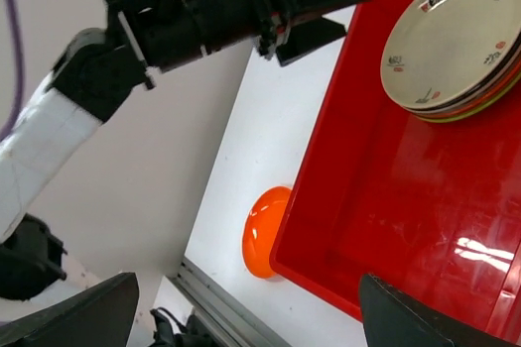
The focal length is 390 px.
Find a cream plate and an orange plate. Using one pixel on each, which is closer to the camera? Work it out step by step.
Cream plate: at (448, 41), depth ≈ 40.7 cm
Orange plate: at (267, 211), depth ≈ 65.6 cm
Compare the depths: 40.7 < 65.6
Answer: cream plate
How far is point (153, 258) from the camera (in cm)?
93.0
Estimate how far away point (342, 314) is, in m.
0.490
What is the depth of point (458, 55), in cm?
39.1
